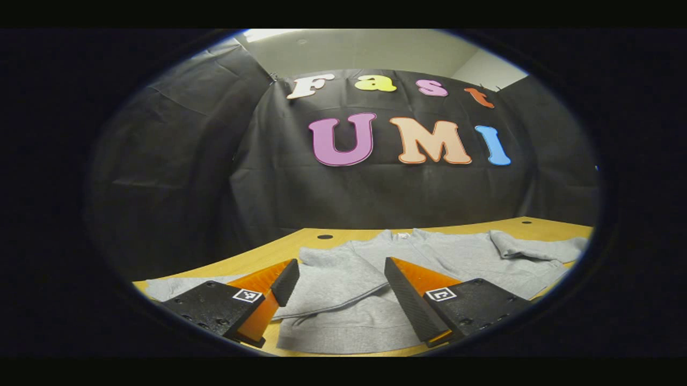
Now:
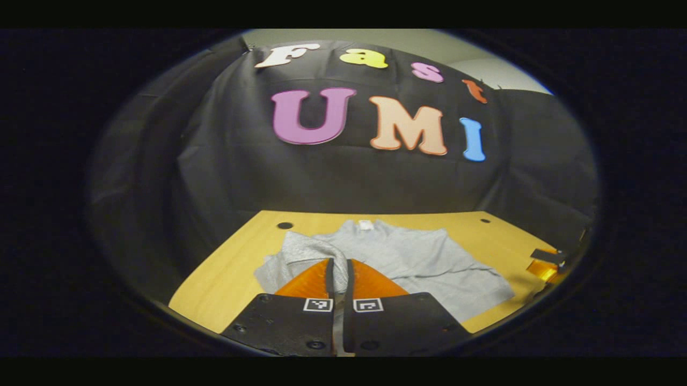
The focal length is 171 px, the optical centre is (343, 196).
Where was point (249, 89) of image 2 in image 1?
[288, 119]
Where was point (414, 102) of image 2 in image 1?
[428, 118]
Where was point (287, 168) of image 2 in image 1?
[328, 187]
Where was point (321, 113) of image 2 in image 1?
[351, 137]
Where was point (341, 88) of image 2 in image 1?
[363, 113]
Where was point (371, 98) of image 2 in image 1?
[391, 120]
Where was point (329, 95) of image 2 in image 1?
[355, 120]
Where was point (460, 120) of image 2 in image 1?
[476, 128]
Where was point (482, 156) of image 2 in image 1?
[507, 160]
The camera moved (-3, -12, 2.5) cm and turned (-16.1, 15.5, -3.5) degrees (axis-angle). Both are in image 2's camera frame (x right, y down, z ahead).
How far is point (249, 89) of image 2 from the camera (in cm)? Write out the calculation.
In image 1: (288, 119)
Lens distortion: too large to triangulate
Depth by eye ~ 47.3 cm
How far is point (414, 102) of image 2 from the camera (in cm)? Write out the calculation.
In image 1: (428, 118)
Lens distortion: too large to triangulate
Depth by eye ~ 55.6 cm
